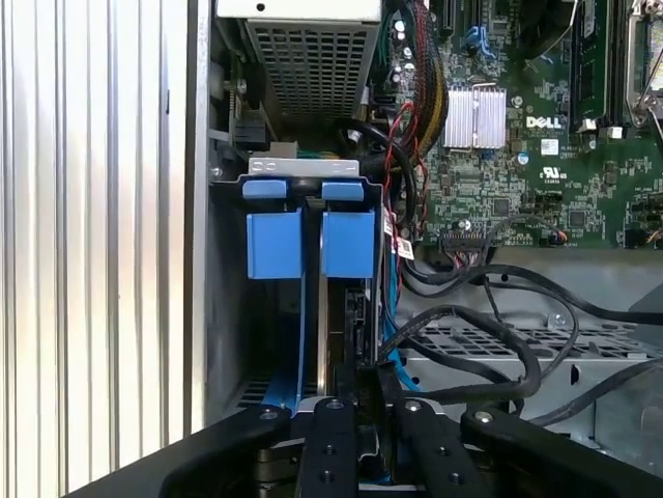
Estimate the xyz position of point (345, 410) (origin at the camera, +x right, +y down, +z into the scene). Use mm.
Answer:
(4, 41, 109)

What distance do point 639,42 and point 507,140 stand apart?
0.122m

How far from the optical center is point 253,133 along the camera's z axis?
0.588 ft

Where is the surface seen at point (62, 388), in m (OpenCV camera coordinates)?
(-0.206, 0.103, 0.312)

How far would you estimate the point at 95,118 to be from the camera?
1.023ft

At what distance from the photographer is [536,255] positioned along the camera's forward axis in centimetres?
31.4

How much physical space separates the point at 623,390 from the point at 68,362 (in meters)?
0.363

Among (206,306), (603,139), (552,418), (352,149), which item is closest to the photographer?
(206,306)

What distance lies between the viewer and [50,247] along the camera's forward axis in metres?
0.308

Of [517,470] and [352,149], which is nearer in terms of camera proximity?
[517,470]

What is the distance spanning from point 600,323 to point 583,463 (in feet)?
0.879

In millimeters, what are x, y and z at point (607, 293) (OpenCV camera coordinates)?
(216, 30, 316)

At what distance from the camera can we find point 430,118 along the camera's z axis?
0.234m

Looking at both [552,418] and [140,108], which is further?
[140,108]

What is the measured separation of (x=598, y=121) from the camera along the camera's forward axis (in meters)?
0.286

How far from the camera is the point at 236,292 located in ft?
0.690

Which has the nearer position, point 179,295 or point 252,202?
point 252,202

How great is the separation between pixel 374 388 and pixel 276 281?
0.577 feet

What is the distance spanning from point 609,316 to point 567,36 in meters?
0.203

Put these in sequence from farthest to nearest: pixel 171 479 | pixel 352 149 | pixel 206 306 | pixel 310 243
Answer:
pixel 352 149
pixel 310 243
pixel 206 306
pixel 171 479

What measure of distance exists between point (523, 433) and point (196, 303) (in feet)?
0.370

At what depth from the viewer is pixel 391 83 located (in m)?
0.294

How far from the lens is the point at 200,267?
0.151 meters
